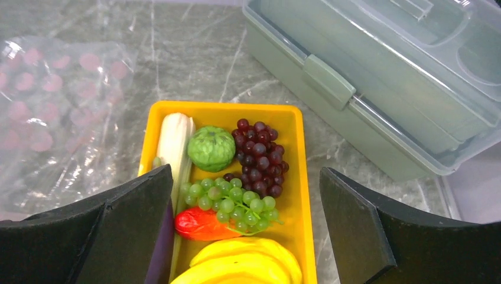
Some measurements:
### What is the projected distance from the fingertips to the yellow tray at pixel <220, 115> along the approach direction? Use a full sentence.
To be level with the yellow tray at pixel <220, 115>, the gripper must still advance 228 millimeters.

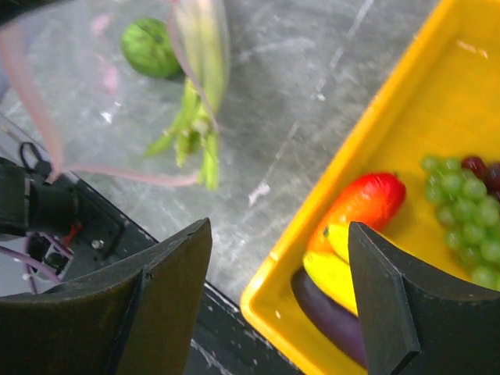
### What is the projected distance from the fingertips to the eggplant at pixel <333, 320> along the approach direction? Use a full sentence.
To be level with the eggplant at pixel <333, 320>, the gripper must still advance 22 millimeters.

